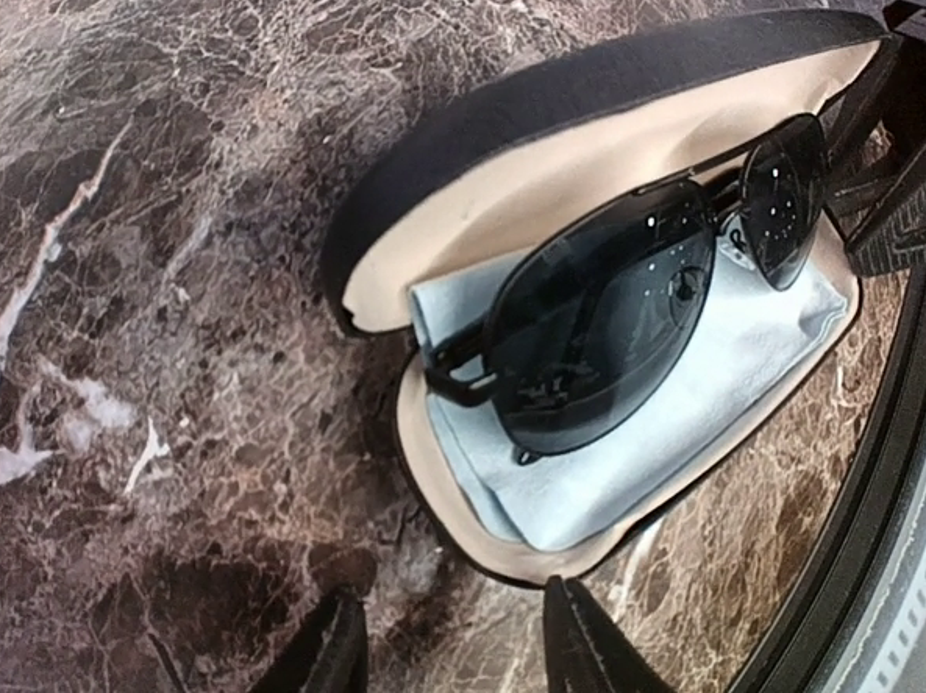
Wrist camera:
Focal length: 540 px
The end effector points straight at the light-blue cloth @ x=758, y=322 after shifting 83 millimeters to the right and 34 millimeters up.
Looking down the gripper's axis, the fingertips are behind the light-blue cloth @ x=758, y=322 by 56 millimeters.
